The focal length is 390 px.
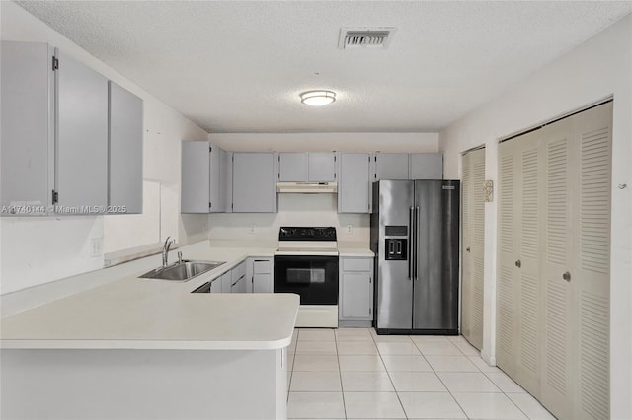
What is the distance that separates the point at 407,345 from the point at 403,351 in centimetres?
20

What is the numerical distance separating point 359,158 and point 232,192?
1.65 meters

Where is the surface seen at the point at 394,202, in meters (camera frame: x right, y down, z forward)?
(0.88, -0.08, 4.34)

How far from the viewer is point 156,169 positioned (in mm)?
3570

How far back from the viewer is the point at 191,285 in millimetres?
2602

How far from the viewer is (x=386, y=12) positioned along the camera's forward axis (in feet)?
6.43

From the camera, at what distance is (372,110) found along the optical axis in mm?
3969

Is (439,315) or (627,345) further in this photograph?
(439,315)

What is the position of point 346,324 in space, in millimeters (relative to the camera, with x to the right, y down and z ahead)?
(357, 1362, 4594)

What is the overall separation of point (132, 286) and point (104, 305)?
500mm

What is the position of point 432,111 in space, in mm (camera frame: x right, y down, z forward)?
(1195, -1012, 3996)

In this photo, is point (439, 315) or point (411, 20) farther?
point (439, 315)

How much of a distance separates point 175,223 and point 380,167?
2488 mm

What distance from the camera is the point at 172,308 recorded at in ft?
6.72

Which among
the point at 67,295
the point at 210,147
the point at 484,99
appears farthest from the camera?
the point at 210,147

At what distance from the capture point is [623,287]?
1933mm

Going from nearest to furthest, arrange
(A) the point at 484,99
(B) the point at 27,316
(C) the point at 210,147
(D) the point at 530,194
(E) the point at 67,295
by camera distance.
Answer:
1. (B) the point at 27,316
2. (E) the point at 67,295
3. (D) the point at 530,194
4. (A) the point at 484,99
5. (C) the point at 210,147

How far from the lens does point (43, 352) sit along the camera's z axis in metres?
1.68

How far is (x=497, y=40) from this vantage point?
2293mm

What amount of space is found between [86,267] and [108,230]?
0.34 meters

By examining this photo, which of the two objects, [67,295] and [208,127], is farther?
[208,127]

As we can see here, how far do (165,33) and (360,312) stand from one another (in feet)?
11.5

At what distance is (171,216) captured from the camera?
3.95 metres
